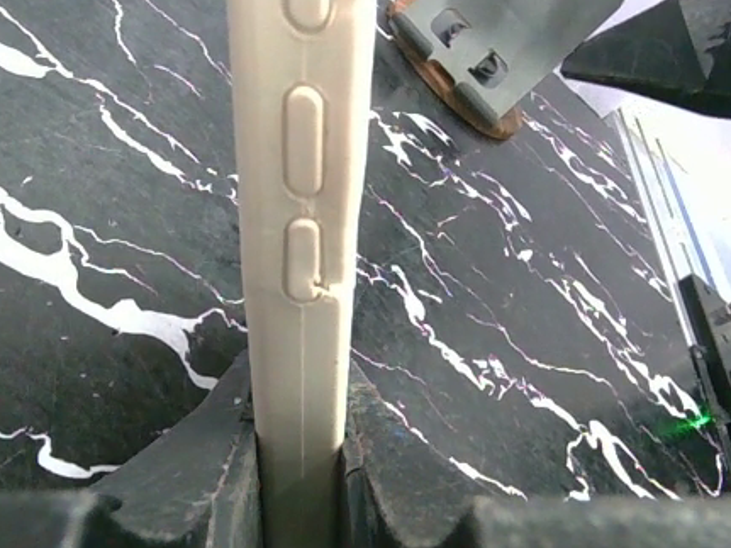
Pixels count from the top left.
the point at column 426, row 316 or the point at column 591, row 416 in front	The point at column 426, row 316
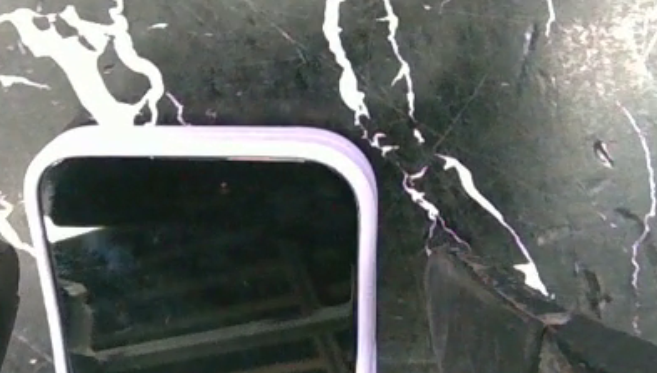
the point at column 559, row 137 or the point at column 527, row 313 in front	The point at column 527, row 313
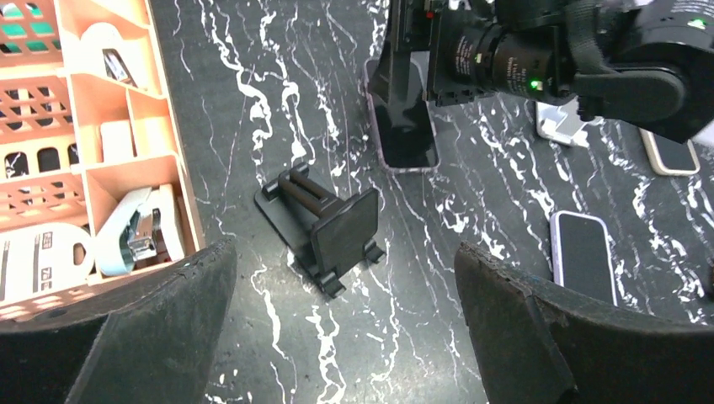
the point at column 226, row 326 or the point at column 253, row 135 in front	The point at column 226, row 326
